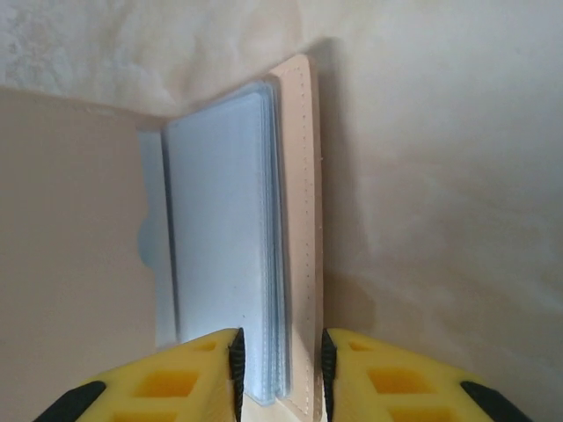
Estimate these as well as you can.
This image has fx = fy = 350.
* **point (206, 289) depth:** 13 centimeters
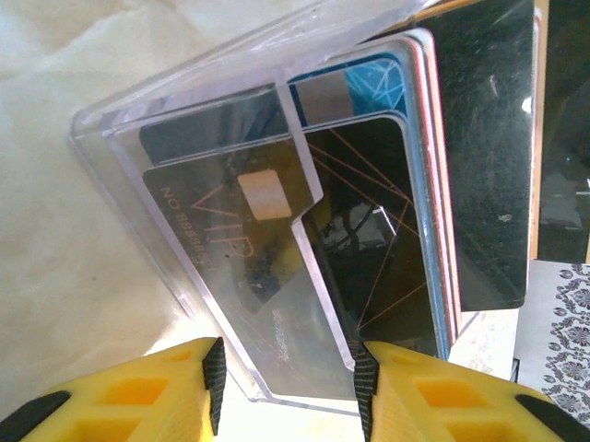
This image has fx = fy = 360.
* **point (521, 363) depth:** 56 centimeters
